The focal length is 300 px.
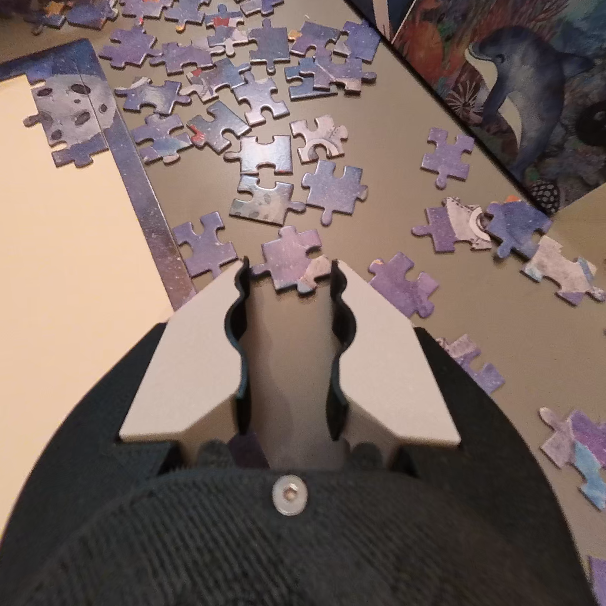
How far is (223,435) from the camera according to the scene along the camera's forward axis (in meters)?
0.072

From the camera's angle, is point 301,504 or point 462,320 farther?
point 462,320

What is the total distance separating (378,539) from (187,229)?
15.6cm

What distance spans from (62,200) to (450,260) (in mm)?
220

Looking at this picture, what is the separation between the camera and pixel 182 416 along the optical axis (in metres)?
0.066

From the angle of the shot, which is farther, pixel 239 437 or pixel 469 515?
pixel 239 437

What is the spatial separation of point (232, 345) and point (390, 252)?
11.1 centimetres

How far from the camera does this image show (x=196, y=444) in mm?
65

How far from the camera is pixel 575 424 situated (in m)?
0.146

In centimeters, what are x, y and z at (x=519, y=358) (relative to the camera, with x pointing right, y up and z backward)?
(10.6, -2.6, -15.2)

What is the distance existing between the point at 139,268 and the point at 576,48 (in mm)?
234

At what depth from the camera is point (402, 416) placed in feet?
0.226

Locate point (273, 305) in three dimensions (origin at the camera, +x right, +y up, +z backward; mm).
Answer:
(-16, 0, -154)

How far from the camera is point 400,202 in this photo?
17.1cm

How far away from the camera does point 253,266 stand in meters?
0.156

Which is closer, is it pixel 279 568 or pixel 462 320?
pixel 279 568

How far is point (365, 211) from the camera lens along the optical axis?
169 mm

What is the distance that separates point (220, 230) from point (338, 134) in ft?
0.309

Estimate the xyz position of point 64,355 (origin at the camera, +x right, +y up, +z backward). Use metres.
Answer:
(-0.117, -0.025, -0.142)

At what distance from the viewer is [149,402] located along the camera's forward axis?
6.9 centimetres

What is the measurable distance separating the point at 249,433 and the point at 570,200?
20.0 centimetres
